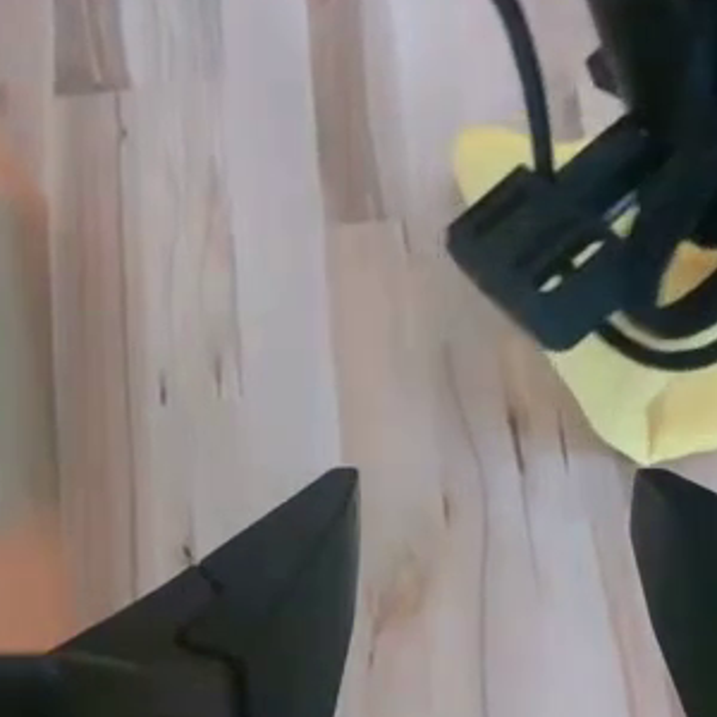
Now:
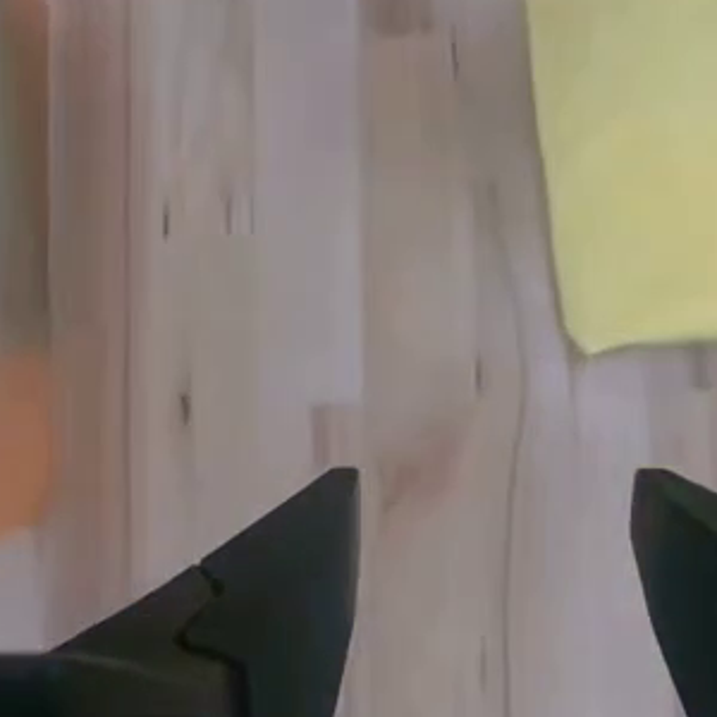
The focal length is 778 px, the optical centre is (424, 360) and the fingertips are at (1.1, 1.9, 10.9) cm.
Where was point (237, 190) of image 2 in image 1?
[226, 358]
